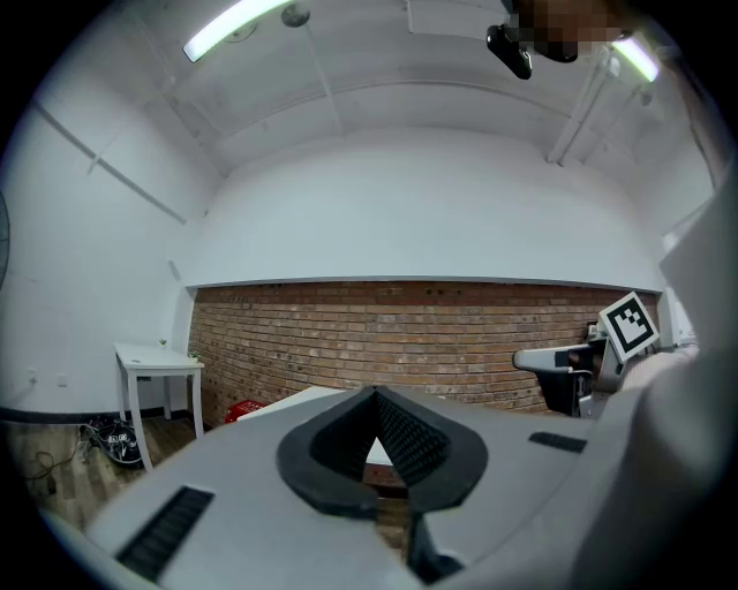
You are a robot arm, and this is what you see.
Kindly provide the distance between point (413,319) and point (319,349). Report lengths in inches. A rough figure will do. Approx. 24 inches
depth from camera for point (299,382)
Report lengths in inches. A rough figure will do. Approx. 40 inches
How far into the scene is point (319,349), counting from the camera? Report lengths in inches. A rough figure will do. Approx. 42 inches
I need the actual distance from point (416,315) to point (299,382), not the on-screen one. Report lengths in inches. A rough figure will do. Approx. 34 inches
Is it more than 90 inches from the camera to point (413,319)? Nope
